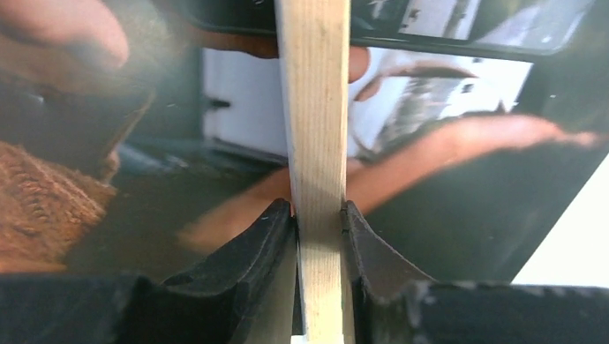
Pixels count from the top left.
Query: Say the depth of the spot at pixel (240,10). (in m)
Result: Approximately 0.113 m.
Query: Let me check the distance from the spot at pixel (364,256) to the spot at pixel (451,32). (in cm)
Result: Approximately 8.4 cm.
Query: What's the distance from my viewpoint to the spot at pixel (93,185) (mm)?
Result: Approximately 144 mm.
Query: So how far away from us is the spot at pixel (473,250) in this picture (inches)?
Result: Approximately 7.8 in.
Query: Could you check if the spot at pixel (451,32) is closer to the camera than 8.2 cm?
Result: No.
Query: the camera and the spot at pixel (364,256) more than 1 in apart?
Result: Yes.
